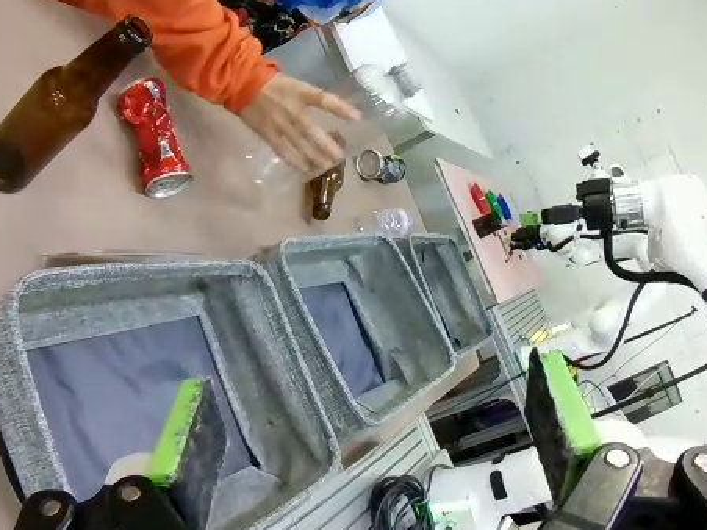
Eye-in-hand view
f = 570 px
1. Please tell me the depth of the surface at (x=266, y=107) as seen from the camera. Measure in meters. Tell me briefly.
Estimated at 0.62m.
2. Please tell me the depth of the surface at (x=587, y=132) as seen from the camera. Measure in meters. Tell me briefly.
Looks like 3.45m.
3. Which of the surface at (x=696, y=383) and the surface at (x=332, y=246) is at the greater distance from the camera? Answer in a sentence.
That's the surface at (x=696, y=383).
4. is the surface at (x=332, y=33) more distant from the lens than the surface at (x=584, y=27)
nope
